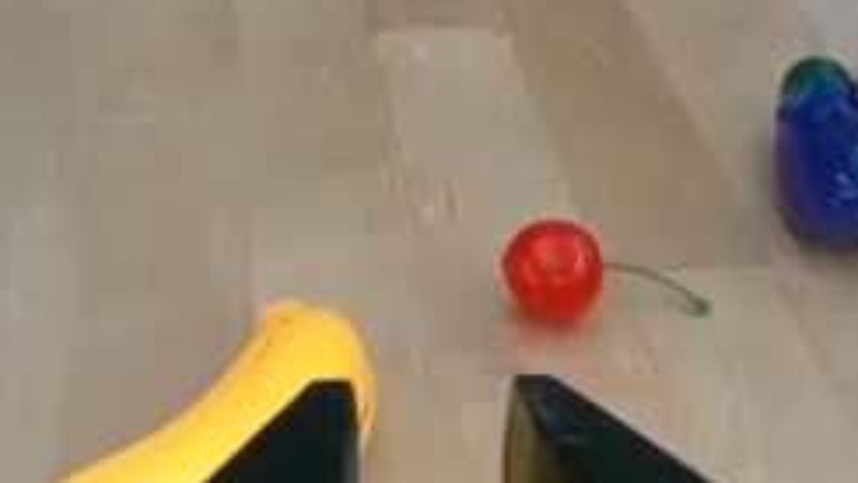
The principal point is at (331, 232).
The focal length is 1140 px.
Q1. Locate the red cherry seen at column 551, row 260 in 3D relative to the camera. Output x, y, z in cm, where the axes are x right, y down, z forward.
A1. [5.4, 0.7, 28.0]

